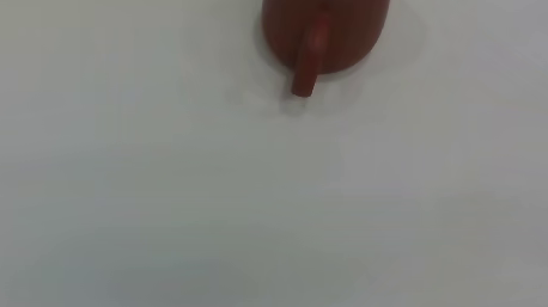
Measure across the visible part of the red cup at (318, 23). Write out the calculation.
Actual span ≈ 9.0 cm
Edge pixels: (262, 23), (383, 23)
Span in the image = 383 - 262 = 121 px
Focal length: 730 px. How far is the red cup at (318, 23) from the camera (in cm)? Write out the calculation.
Distance from the camera = focal length · actual span / span in the image = 730 · 9.0 / 121 = 54.3 cm
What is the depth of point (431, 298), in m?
0.497
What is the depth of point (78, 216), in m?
0.525
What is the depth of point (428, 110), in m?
0.562
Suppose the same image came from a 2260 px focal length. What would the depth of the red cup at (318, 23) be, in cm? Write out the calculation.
Distance from the camera = focal length · actual span / span in the image = 2260 · 9.0 / 121 = 168.1 cm
